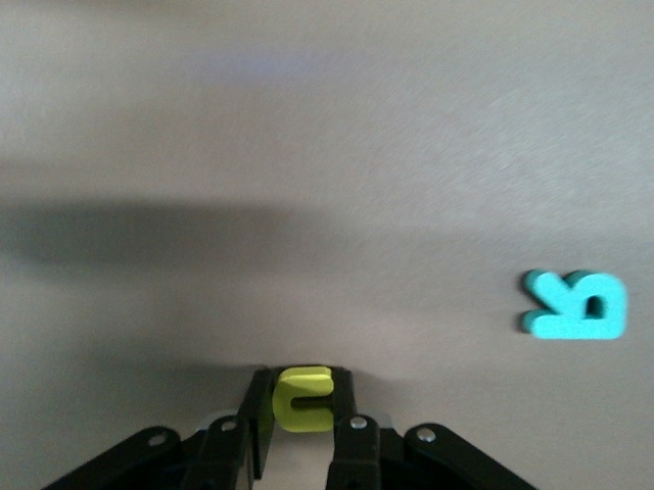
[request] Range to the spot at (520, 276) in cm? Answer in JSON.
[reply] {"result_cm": 15.4}
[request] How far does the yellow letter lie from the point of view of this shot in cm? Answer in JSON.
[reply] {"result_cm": 15.4}
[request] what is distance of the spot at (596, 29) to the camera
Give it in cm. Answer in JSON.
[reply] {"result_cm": 14.3}
